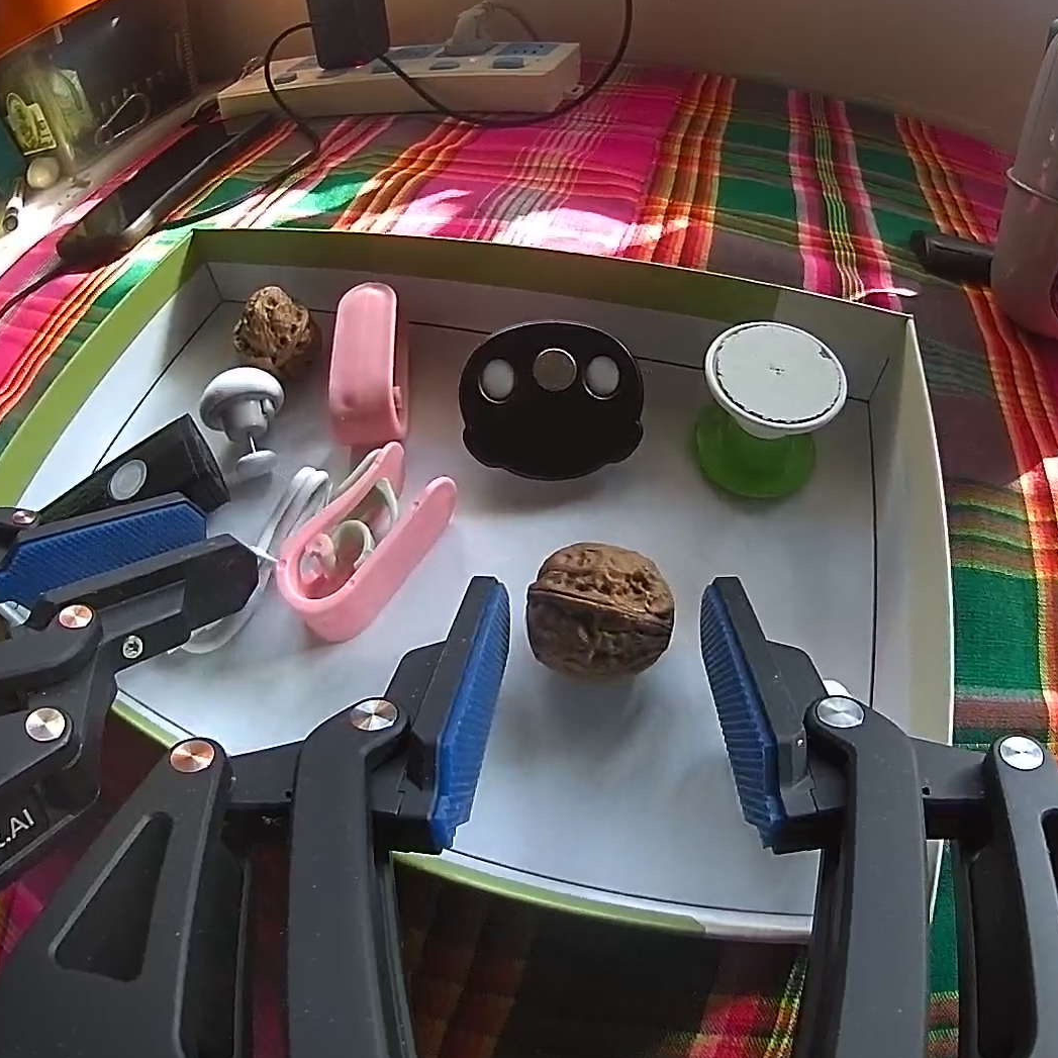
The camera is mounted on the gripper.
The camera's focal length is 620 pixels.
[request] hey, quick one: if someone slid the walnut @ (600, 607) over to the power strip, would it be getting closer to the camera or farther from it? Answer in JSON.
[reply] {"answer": "farther"}
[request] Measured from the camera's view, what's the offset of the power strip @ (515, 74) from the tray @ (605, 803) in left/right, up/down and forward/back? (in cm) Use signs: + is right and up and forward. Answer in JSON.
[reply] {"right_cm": -4.8, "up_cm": 27.9, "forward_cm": 19.4}
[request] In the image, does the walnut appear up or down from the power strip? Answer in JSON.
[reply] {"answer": "down"}
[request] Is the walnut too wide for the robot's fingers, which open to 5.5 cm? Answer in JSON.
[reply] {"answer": false}
